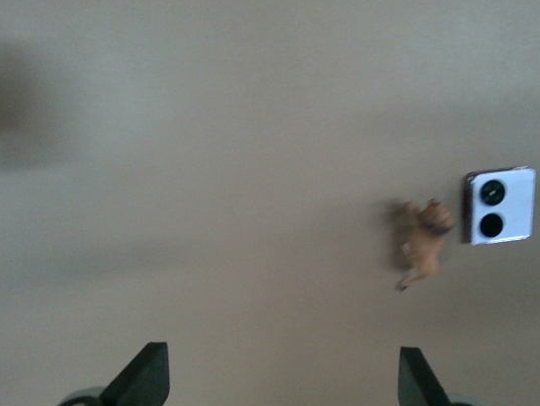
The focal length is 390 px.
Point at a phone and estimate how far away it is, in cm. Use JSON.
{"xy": [500, 195], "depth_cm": 45.7}
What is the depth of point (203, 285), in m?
0.470
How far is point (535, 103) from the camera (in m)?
0.439
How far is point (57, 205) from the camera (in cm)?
42.9
